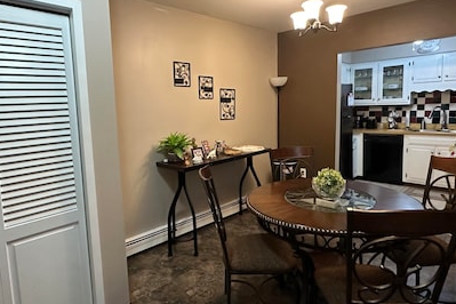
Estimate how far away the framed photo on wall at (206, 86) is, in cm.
343.9
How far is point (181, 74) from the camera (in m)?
3.19
